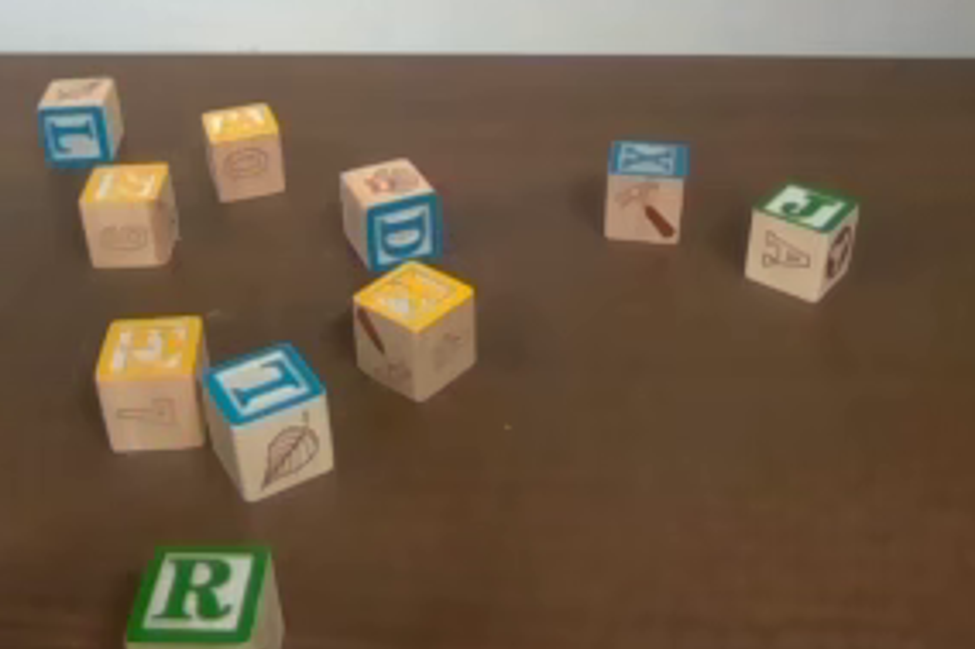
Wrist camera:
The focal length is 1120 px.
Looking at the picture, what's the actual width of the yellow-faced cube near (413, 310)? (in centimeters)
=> It's about 4.1 centimeters across.
